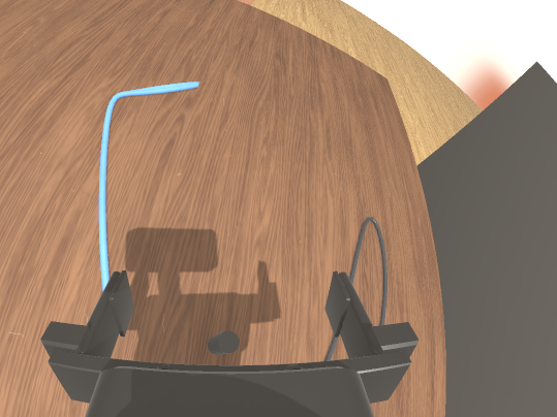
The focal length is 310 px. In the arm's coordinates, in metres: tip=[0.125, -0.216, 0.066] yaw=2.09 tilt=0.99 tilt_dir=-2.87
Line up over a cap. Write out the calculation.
Cap: at (223, 343)
Where the gripper would land if lowered vertically: (180, 325)
Offset right in the picture ≈ 0.024 m
Offset up in the picture ≈ -0.014 m
Picture right, in the arm's axes = (cos(yaw), sin(yaw)) = (cos(2.09), sin(2.09)) = (-0.496, 0.868)
Picture up, in the arm's axes = (-sin(yaw), cos(yaw)) = (-0.868, -0.496)
Move = offset right × picture right + offset up × picture up = 0.024 × (-0.496, 0.868) + (-0.014) × (-0.868, -0.496) = (0.000, 0.028) m
Goal = tip + move = (0.125, -0.216) + (0.000, 0.028) = (0.125, -0.188) m
Distance to move = √(0.000² + 0.028²) = 0.028 m
Already lined up (within 0.02 m)? 0.028 ≥ 0.02, so no
